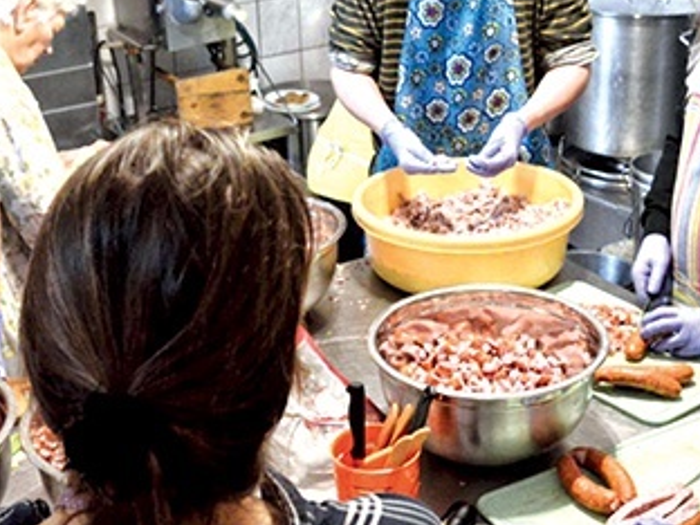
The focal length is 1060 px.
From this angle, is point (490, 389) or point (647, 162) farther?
point (647, 162)

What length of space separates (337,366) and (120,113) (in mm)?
2965

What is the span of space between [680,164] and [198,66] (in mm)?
2649

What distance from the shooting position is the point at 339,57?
3030 millimetres

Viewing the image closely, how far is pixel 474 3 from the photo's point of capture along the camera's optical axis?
287cm

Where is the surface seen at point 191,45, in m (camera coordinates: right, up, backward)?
(-0.65, 0.89, -4.33)

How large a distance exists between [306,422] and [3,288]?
111 centimetres

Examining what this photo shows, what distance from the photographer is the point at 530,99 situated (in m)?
2.89

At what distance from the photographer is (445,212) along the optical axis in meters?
2.42

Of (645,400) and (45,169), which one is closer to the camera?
(645,400)

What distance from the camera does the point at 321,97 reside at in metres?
4.97

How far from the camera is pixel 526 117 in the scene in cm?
272

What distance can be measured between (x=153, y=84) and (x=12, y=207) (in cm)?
206

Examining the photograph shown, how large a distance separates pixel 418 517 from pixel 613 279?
2523 millimetres

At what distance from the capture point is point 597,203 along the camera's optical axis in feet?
12.9

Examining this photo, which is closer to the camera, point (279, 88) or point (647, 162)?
point (647, 162)

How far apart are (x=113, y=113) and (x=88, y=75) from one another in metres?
0.70

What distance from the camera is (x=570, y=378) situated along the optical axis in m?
1.72

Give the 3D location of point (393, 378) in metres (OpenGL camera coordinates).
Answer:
(0.07, -0.19, -1.74)

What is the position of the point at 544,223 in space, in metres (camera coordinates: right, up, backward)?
(0.41, 0.08, -2.28)

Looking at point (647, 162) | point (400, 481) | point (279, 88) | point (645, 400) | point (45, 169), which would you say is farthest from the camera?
point (279, 88)

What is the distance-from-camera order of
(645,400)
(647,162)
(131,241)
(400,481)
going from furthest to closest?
(647,162) → (645,400) → (400,481) → (131,241)

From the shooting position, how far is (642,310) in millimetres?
2249
